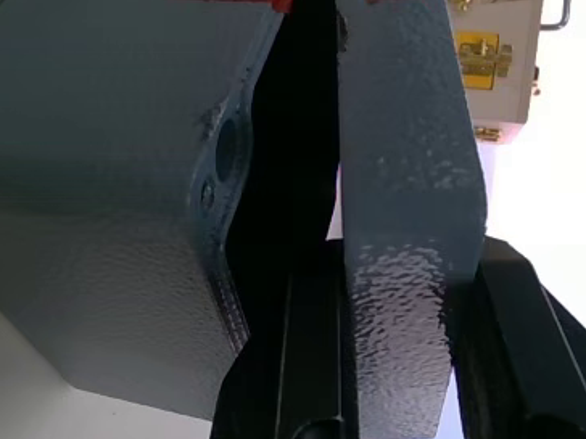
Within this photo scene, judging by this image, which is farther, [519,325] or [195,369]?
[195,369]

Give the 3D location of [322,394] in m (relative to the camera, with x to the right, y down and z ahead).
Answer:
(0.003, 0.018, 0.065)

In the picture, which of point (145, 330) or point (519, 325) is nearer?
point (519, 325)

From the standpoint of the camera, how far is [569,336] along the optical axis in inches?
2.76

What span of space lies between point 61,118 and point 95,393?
6.9 cm

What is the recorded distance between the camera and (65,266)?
0.082 metres

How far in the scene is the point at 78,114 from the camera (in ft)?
0.250

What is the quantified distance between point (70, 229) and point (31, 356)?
49mm

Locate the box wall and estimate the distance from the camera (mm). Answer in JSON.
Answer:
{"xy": [116, 139], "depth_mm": 73}

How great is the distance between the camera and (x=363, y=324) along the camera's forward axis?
83mm

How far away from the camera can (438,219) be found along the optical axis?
0.070 m

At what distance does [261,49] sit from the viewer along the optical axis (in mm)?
87

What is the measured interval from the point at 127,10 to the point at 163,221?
3.7 cm

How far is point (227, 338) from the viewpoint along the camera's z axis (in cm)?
8.8

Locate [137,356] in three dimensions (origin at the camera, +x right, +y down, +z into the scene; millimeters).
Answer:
(-26, 23, 105)

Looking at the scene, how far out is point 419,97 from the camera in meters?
0.079
